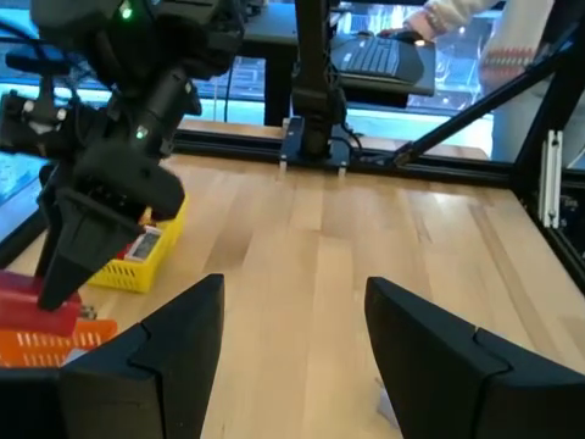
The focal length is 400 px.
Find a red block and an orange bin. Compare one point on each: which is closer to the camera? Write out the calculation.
Red block: at (11, 312), depth ≈ 26.1 cm
Orange bin: at (7, 348), depth ≈ 35.4 cm
Comparison: 26.1 < 35.4
Closer to the camera: red block
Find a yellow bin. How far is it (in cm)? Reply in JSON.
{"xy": [124, 274], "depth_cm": 44.1}
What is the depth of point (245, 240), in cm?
55.0
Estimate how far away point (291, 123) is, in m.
0.833
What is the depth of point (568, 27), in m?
0.566
